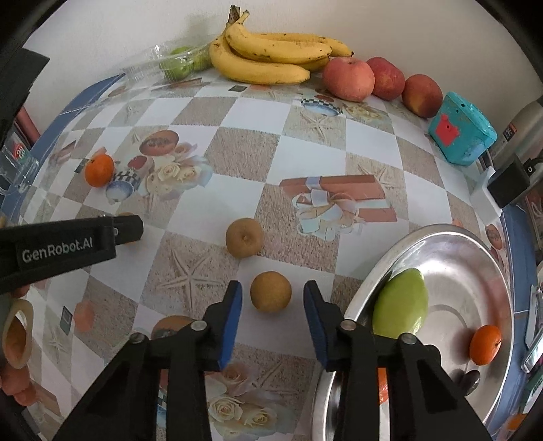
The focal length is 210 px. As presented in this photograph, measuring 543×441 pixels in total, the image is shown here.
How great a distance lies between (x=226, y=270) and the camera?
0.14 metres

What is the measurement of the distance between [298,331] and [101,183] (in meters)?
0.23

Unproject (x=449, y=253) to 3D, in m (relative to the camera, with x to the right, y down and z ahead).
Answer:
(0.156, 0.018, 0.131)

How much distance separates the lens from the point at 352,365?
55 mm

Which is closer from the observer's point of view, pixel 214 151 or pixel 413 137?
pixel 214 151

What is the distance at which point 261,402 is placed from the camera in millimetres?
105

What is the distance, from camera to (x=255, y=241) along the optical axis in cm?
13.1

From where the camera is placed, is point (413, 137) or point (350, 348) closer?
point (350, 348)

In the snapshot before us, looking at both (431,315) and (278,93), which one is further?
(278,93)

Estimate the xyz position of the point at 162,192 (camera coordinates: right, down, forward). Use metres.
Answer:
(-0.097, -0.036, 0.167)

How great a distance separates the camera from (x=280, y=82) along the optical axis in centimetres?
23.0

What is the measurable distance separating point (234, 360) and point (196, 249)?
84 millimetres

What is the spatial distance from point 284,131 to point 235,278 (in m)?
0.15

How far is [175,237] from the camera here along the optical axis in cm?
15.1

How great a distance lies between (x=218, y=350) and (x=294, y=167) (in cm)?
15.6

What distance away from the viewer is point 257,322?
12.9 cm

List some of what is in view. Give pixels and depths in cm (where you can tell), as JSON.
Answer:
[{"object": "teal box", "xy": [460, 129]}, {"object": "black adapter", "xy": [509, 185]}, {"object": "green mango", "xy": [400, 304], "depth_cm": 10.2}, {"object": "silver plate", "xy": [451, 248]}, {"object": "small orange", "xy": [485, 344]}]

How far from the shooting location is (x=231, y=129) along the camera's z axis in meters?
0.20
